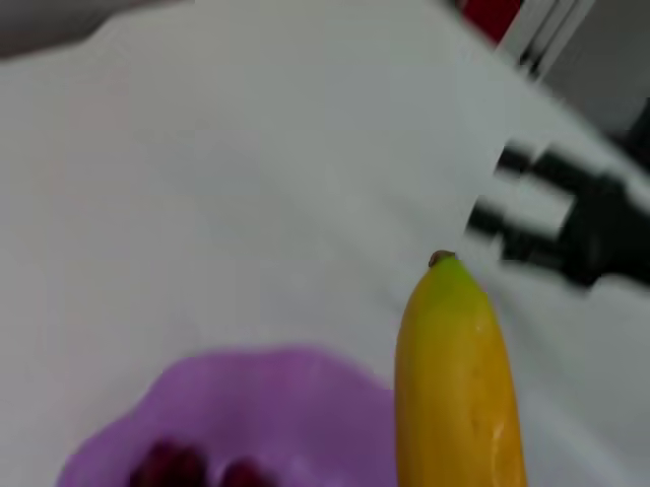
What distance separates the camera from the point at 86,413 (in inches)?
13.79

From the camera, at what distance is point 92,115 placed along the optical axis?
1.592 feet

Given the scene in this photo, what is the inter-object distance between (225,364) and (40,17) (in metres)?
0.336

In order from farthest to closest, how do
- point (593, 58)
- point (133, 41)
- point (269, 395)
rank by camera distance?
point (593, 58)
point (133, 41)
point (269, 395)

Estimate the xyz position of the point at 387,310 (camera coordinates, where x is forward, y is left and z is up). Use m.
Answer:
(0.453, -0.051, -0.048)

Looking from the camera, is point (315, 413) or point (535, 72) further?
point (535, 72)

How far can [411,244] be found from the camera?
0.499 m

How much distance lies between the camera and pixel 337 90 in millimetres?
592

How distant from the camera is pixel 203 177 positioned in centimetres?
48.0

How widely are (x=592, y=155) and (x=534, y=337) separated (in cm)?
26.3

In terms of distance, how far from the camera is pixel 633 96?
1.503m

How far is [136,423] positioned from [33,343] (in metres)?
0.078

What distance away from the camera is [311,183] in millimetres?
509

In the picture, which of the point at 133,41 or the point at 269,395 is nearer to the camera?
the point at 269,395

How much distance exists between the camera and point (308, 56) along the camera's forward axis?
61.2cm

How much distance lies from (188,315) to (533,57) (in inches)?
51.89

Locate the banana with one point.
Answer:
(458, 397)

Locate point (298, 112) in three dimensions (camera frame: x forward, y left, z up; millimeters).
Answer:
(557, 18, 121)
